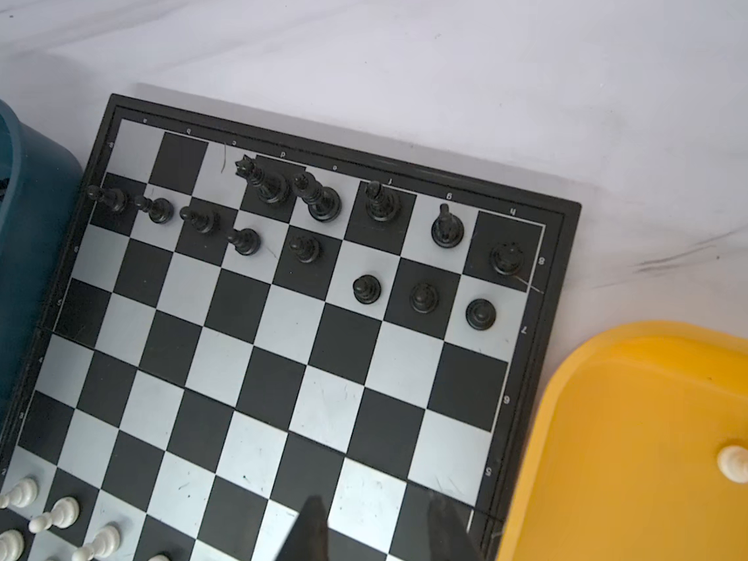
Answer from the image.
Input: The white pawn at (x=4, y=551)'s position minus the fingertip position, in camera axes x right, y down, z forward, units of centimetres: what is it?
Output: (-22.4, 11.2, 17.6)
